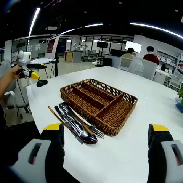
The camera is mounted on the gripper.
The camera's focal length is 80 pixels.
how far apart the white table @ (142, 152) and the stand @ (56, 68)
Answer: The distance is about 100.4 cm.
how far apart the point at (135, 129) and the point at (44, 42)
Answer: The distance is about 770.8 cm.
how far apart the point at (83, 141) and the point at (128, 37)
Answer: The distance is about 646.3 cm.
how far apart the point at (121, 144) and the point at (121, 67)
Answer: The distance is about 227.6 cm.
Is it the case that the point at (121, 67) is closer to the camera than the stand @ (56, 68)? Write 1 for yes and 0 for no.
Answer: 0
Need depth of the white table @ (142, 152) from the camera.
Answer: The depth is 17.0 cm.
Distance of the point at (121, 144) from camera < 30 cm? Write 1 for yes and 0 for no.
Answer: 1
